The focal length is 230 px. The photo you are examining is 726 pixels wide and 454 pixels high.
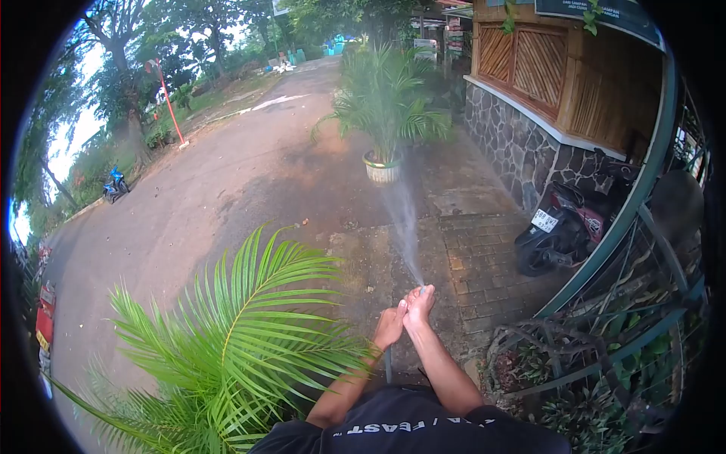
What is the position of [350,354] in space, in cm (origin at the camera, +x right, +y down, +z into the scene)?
(-3.8, 28.4, 49.6)

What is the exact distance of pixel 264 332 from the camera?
368 mm

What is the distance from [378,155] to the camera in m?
2.578

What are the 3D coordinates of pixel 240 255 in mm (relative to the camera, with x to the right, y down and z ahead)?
(-276, 48, 455)

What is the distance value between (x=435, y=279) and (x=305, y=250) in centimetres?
138.3

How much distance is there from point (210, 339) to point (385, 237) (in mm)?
1853

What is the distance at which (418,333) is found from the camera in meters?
0.487

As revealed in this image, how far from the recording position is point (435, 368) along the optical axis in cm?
43.0

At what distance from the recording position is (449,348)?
1.349 meters

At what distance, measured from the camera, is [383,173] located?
2.563 meters

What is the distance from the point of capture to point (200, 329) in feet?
1.287

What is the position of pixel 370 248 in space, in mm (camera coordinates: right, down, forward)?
(33, 140, 2146)

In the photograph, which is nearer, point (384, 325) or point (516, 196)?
point (384, 325)

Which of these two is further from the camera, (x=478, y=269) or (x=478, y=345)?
(x=478, y=269)

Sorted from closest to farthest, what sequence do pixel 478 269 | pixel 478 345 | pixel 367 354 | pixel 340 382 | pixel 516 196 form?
pixel 340 382 < pixel 367 354 < pixel 478 345 < pixel 478 269 < pixel 516 196

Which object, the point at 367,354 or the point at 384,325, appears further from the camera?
the point at 384,325

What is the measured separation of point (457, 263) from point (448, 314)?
42.8 centimetres

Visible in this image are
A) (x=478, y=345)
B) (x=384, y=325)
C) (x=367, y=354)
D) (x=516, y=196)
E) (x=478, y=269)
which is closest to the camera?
(x=367, y=354)

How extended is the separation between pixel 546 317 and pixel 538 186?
1.578 metres

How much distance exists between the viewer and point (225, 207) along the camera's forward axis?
276.5 cm

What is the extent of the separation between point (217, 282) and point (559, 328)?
3.982ft

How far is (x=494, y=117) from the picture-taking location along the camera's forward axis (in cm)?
246.7

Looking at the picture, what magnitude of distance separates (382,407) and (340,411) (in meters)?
0.138
